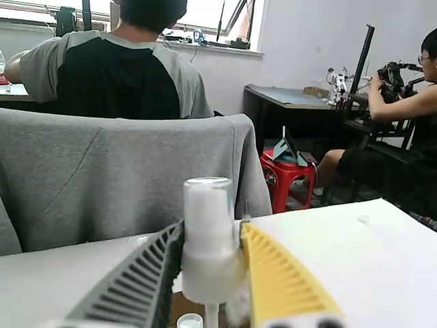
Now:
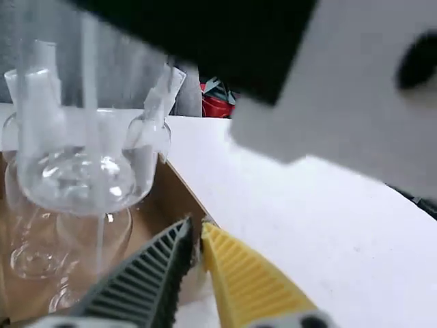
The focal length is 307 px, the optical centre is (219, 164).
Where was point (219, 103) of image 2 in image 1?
[289, 166]
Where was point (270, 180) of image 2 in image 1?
[346, 279]
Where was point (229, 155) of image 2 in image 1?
[302, 252]
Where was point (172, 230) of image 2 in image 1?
on the gripper
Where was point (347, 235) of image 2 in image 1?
out of view
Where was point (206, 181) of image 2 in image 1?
hidden
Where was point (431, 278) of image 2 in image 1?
out of view
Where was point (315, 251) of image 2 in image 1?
out of view
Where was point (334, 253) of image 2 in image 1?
out of view
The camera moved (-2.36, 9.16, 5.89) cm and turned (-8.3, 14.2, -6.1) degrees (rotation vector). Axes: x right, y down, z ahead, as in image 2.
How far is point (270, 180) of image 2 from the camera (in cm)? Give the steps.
In image 1: (346, 279)
Lens distortion: small
Without the rotation = (346, 279) rotated by (8.3, -14.2, 6.1) degrees = (251, 233)
Parallax in y = 233 - 180 = 53 px
Pixels from centre = 233 - 164 = 69 px
Depth = (focal length * move down - pixels from centre * move ahead) / parallax = (307 * 9.16 - 69 * 5.89) / 53 = (2812.12 - 406.41) / 53 = 2405.71 / 53 = 45.4 cm
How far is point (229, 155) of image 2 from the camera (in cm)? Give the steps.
In image 1: (302, 252)
Lens distortion: small
Without the rotation = (302, 252) rotated by (8.3, -14.2, 6.1) degrees = (216, 207)
Parallax in y = 207 - 155 = 52 px
Pixels from centre = 207 - 164 = 43 px
Depth = (focal length * move down - pixels from centre * move ahead) / parallax = (307 * 9.16 - 43 * 5.89) / 52 = (2812.12 - 253.27) / 52 = 2558.85 / 52 = 49.2 cm
